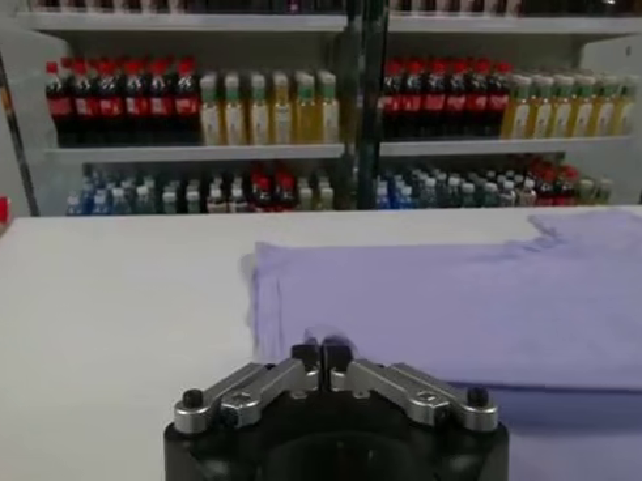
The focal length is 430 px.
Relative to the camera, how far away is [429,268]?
0.445m

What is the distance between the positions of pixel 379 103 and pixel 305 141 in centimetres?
25.8

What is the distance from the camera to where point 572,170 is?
1.583 metres

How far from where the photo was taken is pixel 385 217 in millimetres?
575

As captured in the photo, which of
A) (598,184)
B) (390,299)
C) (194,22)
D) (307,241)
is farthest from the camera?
(598,184)

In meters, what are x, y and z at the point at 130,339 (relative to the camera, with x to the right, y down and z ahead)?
(-0.150, 0.077, 0.328)

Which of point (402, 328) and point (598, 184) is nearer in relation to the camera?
point (402, 328)

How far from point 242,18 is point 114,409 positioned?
46.63 inches

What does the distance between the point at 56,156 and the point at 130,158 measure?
0.212 meters

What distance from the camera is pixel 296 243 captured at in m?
0.495

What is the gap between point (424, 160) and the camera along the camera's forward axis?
1.683 m

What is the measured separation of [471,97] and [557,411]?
1.292 meters

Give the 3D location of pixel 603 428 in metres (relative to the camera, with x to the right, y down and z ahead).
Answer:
(0.174, 0.116, 0.273)

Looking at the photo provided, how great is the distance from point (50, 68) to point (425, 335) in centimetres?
131.1

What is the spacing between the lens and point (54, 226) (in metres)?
0.512

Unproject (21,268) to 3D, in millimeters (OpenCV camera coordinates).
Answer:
(-304, 28, 416)

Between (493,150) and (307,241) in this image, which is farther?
(493,150)

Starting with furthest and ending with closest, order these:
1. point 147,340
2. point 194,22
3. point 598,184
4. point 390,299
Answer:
point 598,184 > point 194,22 > point 390,299 > point 147,340

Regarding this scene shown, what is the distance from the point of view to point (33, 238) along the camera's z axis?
478 mm

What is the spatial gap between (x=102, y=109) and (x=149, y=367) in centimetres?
115.1

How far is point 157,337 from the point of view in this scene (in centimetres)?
33.1

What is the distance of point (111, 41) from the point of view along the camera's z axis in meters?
1.428

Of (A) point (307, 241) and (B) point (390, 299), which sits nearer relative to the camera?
(B) point (390, 299)
